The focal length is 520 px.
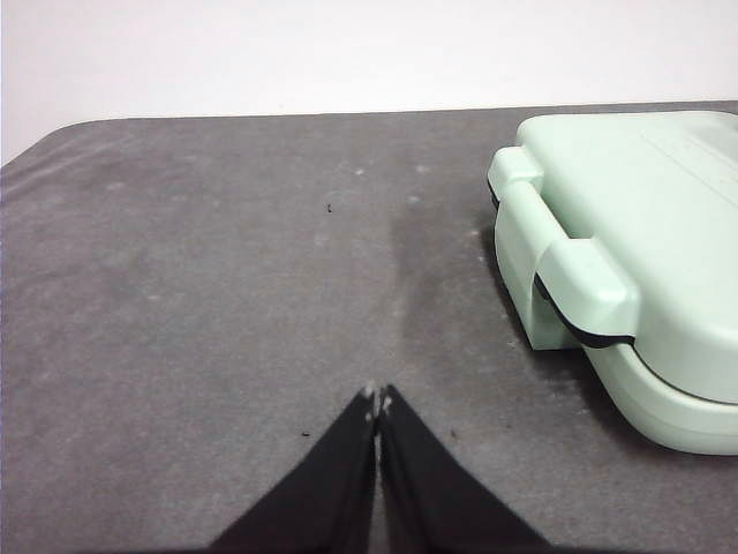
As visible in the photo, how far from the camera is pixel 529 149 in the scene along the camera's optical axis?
34.7 centimetres

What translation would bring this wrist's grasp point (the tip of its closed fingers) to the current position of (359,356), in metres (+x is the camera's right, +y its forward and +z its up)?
(-0.012, 0.183, -0.016)

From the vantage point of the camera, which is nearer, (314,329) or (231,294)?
(314,329)

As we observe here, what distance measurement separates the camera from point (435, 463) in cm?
8.5

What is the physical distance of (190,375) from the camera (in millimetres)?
296

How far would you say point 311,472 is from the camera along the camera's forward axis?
0.084 metres

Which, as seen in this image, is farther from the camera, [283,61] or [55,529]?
[283,61]

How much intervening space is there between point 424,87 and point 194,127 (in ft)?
0.976

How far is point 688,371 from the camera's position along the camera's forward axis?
19.5cm

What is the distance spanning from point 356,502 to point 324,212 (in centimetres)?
38.0

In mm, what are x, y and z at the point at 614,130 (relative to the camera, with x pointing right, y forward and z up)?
(157, 350, 97)

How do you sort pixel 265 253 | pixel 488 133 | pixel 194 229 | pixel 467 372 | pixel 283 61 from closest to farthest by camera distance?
pixel 467 372, pixel 265 253, pixel 194 229, pixel 488 133, pixel 283 61

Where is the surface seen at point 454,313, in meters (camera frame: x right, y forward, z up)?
(0.050, 0.337, -0.023)

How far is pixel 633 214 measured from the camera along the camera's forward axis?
25.4 cm

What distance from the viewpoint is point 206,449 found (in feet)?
0.836

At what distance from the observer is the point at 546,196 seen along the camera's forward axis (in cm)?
31.1

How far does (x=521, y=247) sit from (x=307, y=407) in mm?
144

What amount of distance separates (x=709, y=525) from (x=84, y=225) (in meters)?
0.472

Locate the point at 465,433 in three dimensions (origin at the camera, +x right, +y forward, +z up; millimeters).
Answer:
(43, 259, -77)

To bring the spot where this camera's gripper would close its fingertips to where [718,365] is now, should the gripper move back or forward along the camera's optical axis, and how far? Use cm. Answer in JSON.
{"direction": "forward", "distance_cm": 6.5}

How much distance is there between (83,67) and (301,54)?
26.8 cm

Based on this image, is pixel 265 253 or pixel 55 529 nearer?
pixel 55 529

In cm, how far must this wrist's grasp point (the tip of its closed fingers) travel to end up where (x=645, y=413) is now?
14.5

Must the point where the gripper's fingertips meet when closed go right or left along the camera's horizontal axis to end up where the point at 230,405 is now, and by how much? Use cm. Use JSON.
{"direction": "left", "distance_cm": 7.9}

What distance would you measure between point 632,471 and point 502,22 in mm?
569

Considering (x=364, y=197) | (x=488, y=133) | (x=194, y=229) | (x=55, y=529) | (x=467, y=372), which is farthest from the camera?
(x=488, y=133)

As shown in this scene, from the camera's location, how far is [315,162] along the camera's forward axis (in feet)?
1.818
